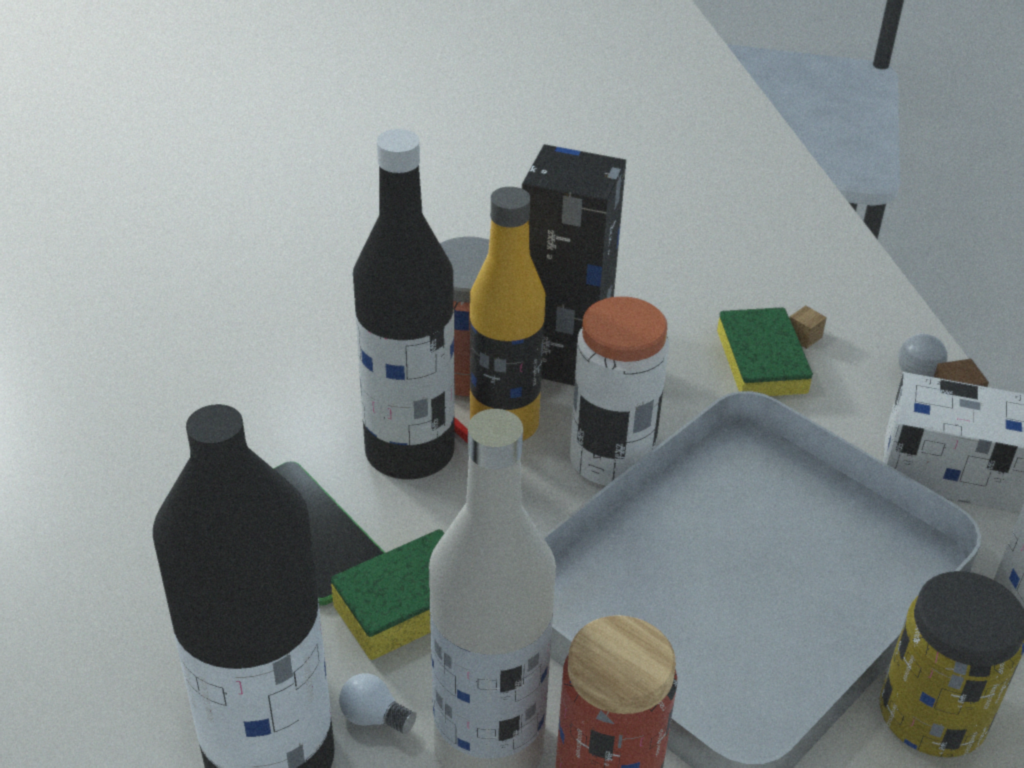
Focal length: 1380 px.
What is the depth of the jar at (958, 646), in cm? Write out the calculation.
True size ≈ 13.1 cm
Edge pixels: (915, 749), (988, 577)
Size in the image = √((988 - 915)² + (749 - 577)²) = 187 px
Distance from the camera = focal length · true size / size in the image = 1380 · 13.1 / 187 = 96.7 cm
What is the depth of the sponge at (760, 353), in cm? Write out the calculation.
True size ≈ 6.9 cm
Edge pixels: (729, 364), (798, 340)
Size in the image = √((798 - 729)² + (364 - 340)²) = 73 px
Distance from the camera = focal length · true size / size in the image = 1380 · 6.9 / 73 = 130.4 cm
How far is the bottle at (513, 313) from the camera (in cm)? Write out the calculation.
True size ≈ 5.8 cm
Edge pixels: (470, 313), (543, 313)
Size in the image = 543 - 470 = 73 px
Distance from the camera = focal length · true size / size in the image = 1380 · 5.8 / 73 = 109.6 cm
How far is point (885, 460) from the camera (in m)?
1.144
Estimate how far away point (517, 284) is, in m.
1.068
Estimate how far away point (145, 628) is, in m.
1.016
